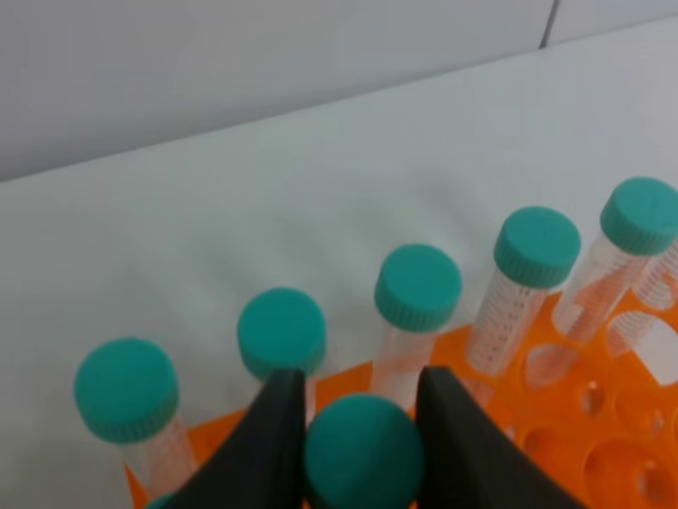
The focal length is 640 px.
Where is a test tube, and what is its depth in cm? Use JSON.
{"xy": [537, 246], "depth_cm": 13.9}
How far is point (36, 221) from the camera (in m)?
0.249
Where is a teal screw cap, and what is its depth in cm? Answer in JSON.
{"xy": [125, 389], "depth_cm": 11.0}
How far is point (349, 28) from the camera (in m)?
0.320
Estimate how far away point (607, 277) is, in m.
0.170
